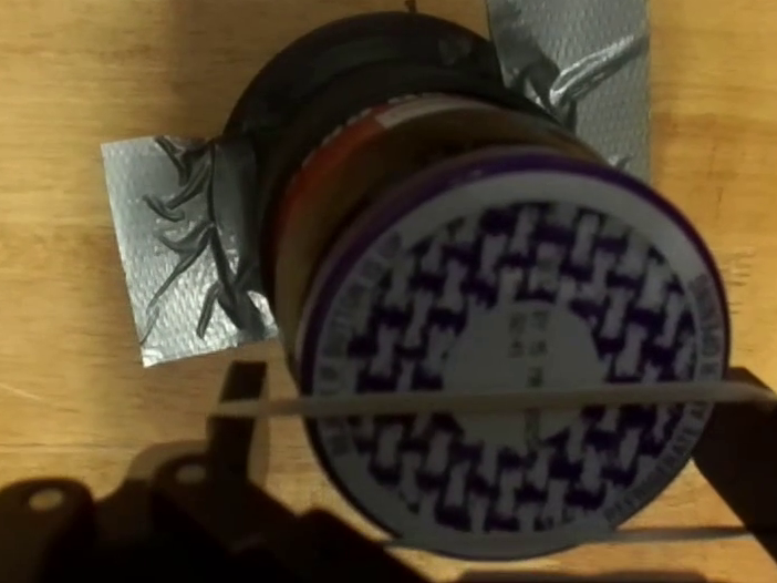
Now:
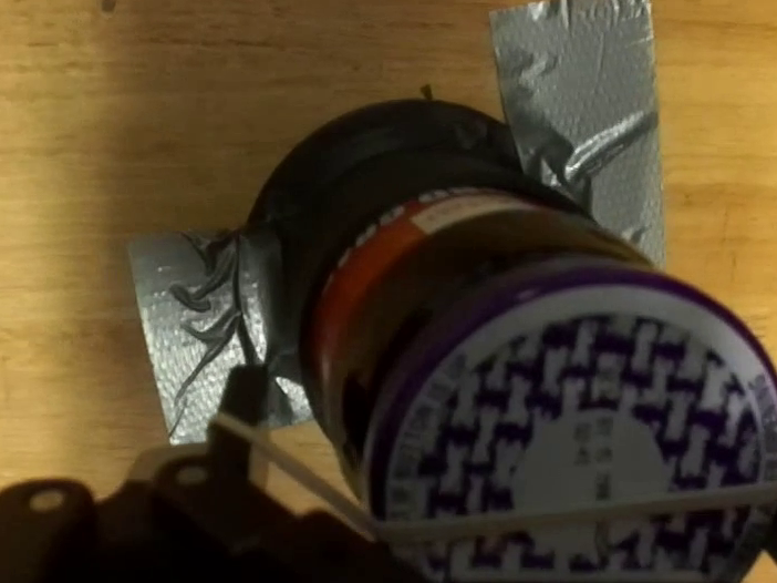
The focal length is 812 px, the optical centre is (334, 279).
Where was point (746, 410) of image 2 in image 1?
[685, 311]
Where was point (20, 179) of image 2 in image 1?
out of view
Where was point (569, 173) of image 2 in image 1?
[554, 97]
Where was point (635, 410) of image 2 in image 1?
[573, 304]
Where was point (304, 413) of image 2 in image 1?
[272, 327]
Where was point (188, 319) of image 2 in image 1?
[161, 228]
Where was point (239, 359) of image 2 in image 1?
[211, 271]
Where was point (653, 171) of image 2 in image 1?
[641, 98]
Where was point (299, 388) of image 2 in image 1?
[265, 300]
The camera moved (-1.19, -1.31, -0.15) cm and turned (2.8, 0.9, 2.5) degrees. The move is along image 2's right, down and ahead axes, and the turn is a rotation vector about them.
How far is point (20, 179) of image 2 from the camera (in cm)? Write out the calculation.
In image 1: out of view, so can't triangulate
Depth by eye ≈ 23.2 cm
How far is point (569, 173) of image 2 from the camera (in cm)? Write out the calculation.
In image 1: (554, 97)
Lens distortion: small
With the camera's turn undone = (554, 97) rotated by (-2.8, -0.9, -2.5) degrees = (531, 130)
Disparity in y = 130 − 173 = -43 px
Pixels from centre = 130 − 279 = -149 px
Depth = (focal length × move down − pixels from centre × move ahead) ÷ disparity = (812 × (-1.31) − (-149) × (-0.15)) ÷ (-43) = (-1063.72 − 22.35) ÷ (-43) = -1086.07 ÷ (-43) = 25.3 cm
